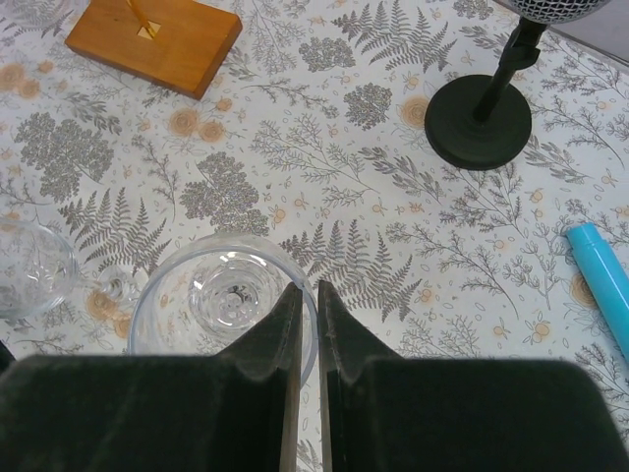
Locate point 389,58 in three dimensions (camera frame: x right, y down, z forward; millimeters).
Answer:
(92, -224, 474)

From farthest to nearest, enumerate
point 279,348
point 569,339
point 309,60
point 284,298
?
1. point 309,60
2. point 569,339
3. point 284,298
4. point 279,348

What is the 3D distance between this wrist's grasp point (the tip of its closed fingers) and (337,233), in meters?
0.283

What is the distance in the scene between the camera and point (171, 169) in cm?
47.3

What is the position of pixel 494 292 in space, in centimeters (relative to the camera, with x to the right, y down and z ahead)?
(18.6, 5.4, 39.6)

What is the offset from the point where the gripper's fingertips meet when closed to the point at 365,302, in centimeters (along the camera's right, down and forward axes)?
(5.4, 4.6, 26.0)

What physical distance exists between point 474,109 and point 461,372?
44.8cm

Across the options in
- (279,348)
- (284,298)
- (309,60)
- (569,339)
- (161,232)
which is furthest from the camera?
(309,60)

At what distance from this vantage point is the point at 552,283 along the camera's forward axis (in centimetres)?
39.2

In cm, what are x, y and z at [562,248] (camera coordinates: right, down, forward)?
(25.8, 0.8, 39.9)

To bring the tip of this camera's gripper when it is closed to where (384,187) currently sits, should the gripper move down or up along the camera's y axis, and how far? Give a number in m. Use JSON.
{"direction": "up", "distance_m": 0.079}

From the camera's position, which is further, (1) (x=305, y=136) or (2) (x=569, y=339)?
(1) (x=305, y=136)

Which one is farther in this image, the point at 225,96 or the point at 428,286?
the point at 225,96

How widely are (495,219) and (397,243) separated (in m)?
0.108

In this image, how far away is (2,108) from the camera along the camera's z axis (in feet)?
1.724

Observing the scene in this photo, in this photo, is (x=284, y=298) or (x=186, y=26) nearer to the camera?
(x=284, y=298)

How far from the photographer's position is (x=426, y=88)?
0.459m

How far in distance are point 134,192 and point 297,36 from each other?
28.6cm

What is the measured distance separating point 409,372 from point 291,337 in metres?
0.061

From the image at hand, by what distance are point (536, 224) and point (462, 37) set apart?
0.246 metres

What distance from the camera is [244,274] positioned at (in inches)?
7.95

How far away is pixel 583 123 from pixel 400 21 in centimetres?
24.9

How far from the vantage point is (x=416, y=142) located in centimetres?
44.5

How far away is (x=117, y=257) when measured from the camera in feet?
1.488

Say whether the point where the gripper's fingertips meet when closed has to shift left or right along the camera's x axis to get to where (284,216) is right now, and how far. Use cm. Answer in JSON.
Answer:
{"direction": "left", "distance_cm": 3.3}

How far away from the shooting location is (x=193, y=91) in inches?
18.64

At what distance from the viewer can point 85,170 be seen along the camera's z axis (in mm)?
487
